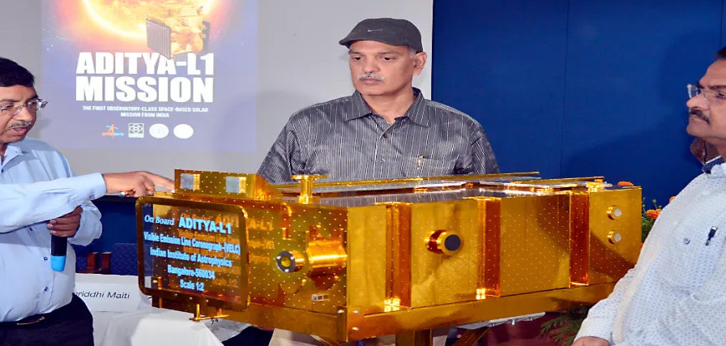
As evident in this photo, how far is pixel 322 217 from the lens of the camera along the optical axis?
189 cm

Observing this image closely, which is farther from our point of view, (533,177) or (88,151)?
(88,151)

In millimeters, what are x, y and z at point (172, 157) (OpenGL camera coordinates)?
(-1261, 103, -5851)

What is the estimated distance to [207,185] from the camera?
2127mm

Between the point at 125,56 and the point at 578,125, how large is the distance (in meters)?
3.07

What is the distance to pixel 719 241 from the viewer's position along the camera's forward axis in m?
1.94

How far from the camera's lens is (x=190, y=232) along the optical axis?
2097mm

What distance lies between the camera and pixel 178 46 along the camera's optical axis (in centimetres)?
582

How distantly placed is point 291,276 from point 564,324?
2.71 metres

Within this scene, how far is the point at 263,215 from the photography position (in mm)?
1994

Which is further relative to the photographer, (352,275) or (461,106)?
(461,106)

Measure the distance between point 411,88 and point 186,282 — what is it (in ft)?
4.74

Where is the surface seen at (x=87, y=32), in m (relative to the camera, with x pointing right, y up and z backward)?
(-1.84, 0.94, -5.89)

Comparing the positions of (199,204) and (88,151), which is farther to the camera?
(88,151)

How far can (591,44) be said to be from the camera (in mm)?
5736

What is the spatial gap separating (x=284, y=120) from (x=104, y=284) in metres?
2.03

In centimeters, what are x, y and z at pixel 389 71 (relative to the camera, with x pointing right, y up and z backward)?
(10, 37, -313)

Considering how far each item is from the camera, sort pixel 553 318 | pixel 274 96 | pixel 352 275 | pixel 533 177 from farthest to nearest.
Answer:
pixel 274 96, pixel 553 318, pixel 533 177, pixel 352 275

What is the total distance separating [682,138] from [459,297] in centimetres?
407

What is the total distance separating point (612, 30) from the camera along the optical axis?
18.7 feet

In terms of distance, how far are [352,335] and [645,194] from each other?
14.1 ft

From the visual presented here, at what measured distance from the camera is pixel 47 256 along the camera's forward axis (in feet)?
10.1

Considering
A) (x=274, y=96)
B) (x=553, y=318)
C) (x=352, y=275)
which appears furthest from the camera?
(x=274, y=96)
